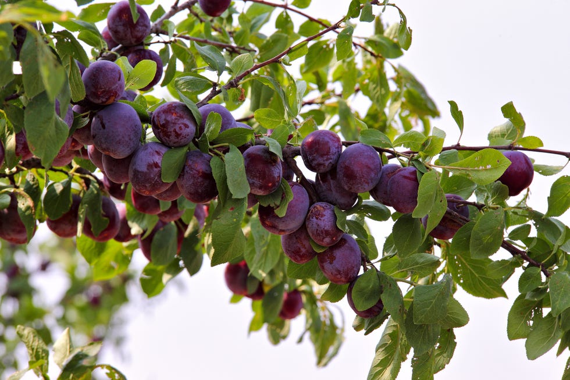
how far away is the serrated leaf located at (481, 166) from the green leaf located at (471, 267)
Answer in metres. 0.124 m
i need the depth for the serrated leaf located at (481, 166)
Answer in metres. 0.594 m
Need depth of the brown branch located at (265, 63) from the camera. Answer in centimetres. 66.1 cm
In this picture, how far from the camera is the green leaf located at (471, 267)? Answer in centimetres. 68.9 cm
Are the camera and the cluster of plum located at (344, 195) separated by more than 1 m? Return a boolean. false
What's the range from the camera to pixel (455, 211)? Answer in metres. 0.644 m
